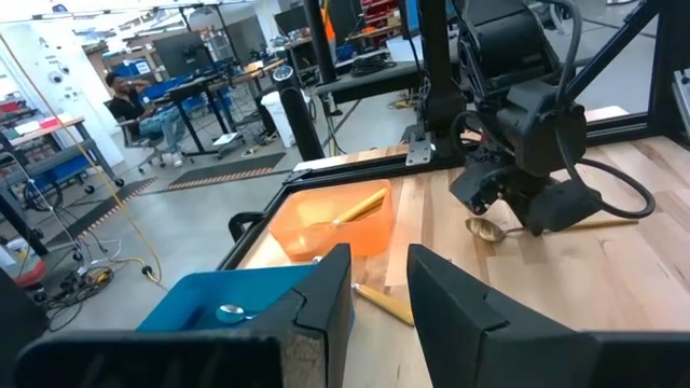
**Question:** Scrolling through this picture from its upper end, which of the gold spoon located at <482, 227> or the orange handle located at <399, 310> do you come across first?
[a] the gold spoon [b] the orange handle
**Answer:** [a] the gold spoon

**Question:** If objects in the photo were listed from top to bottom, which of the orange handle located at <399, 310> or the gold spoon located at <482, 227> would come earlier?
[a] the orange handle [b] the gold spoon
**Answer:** [b] the gold spoon

